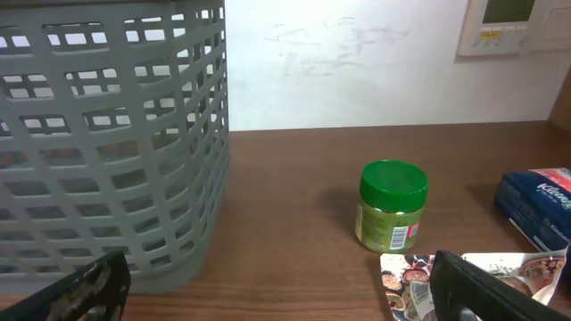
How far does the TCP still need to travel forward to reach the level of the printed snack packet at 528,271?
9.7 cm
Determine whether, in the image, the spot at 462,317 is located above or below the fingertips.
below
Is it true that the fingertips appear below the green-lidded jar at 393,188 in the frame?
yes
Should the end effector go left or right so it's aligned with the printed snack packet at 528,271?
right
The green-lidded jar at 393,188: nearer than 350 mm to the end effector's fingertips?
yes
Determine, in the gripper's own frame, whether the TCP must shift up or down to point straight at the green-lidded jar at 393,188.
down
